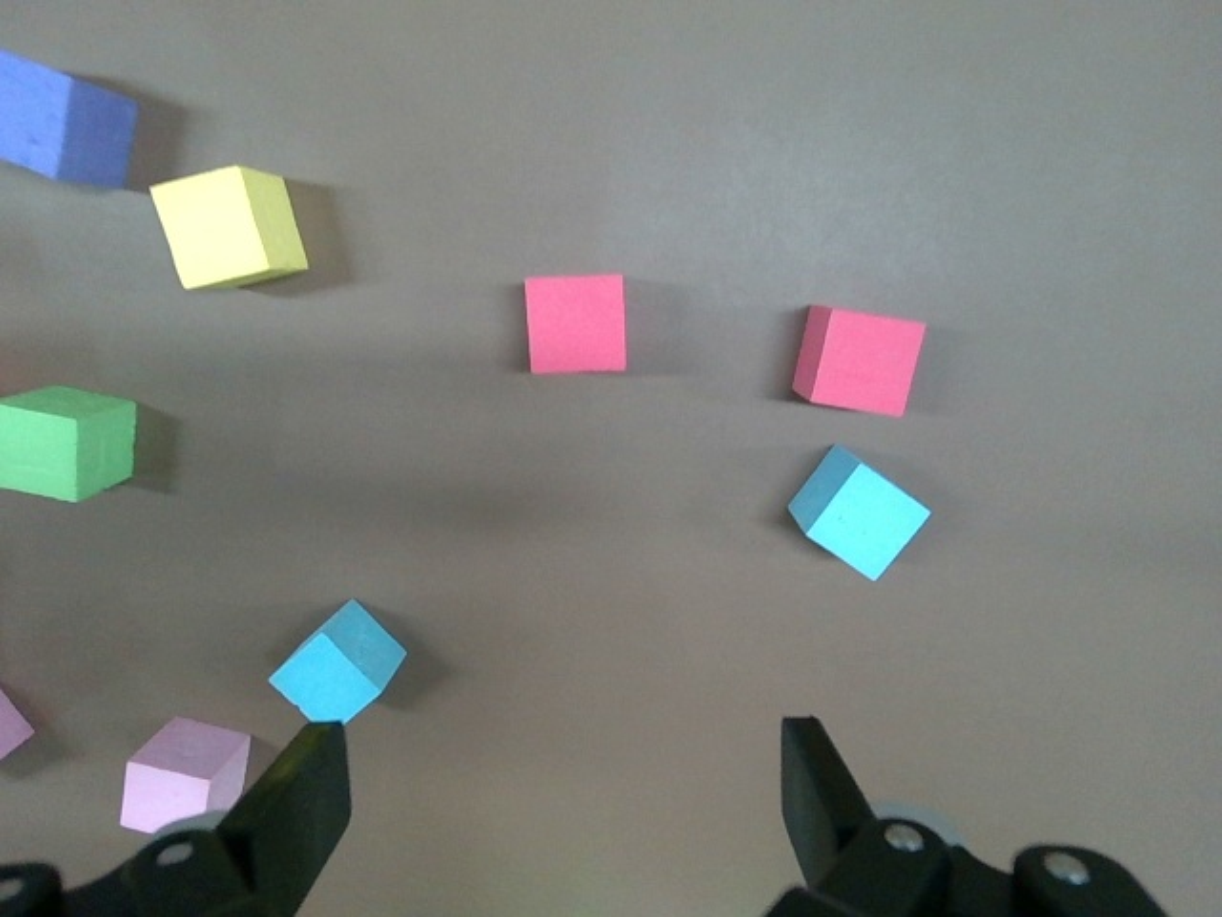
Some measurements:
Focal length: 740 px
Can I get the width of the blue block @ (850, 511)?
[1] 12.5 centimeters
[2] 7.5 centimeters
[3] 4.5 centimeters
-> [2]
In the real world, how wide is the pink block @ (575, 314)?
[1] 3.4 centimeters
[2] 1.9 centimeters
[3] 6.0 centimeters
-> [3]
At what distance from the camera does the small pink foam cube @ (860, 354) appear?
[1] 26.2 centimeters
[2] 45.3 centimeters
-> [2]
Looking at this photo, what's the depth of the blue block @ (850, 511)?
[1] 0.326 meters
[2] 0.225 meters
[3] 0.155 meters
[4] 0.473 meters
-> [4]
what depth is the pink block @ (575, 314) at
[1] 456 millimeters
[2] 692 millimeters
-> [1]
